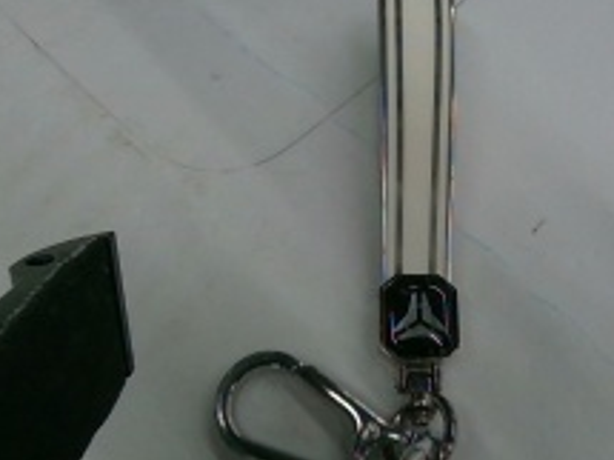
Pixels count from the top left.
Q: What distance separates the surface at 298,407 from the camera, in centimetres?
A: around 12.7 centimetres
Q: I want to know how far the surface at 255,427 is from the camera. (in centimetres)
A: around 12.6 centimetres
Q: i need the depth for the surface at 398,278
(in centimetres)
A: around 12.7 centimetres
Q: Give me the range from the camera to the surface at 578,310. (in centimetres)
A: around 12.9 centimetres
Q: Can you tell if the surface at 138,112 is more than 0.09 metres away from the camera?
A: yep
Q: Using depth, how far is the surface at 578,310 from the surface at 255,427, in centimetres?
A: around 7.2 centimetres
